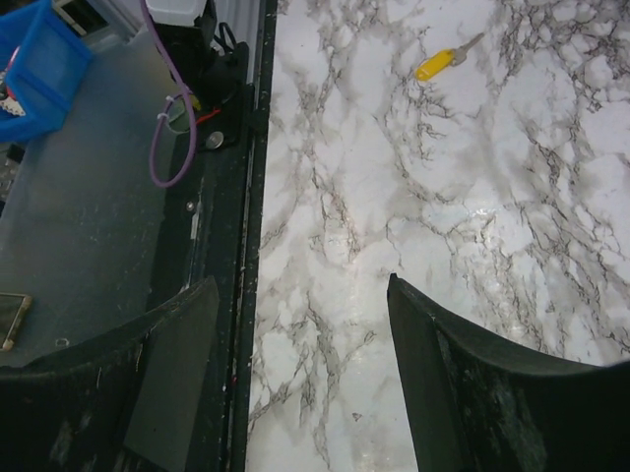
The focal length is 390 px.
Tell me if the fingertips are on the left or right side of the plain silver key at (460, 53) as seen in the image.
=> Left
Which way should someone move the yellow-headed key at (440, 61) so it appears centred left-to-right in the photo, with the camera unchanged?
=> Left
